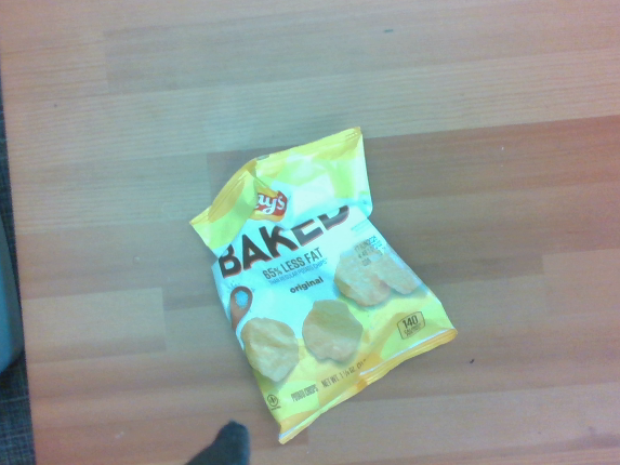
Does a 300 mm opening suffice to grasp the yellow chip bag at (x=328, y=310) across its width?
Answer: Yes
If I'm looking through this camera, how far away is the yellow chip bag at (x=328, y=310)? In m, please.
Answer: 0.431 m
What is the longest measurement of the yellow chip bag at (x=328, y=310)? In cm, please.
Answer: 16.4 cm
